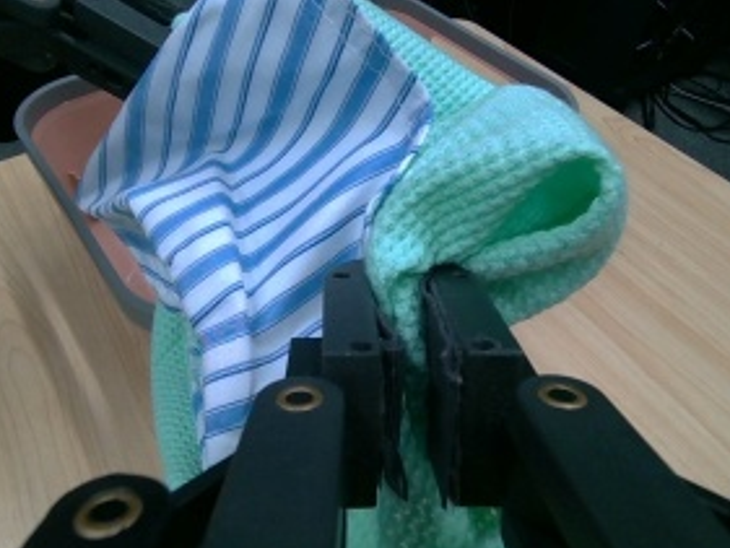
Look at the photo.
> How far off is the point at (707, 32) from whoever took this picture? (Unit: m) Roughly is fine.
1.66 meters
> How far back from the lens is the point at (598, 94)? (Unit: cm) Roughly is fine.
151 centimeters
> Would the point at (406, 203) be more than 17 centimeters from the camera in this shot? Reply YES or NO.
NO
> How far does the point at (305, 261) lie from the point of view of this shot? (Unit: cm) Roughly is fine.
10 centimeters
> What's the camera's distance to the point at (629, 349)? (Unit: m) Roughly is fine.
0.32 meters
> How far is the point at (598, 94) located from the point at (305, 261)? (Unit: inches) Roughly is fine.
63 inches
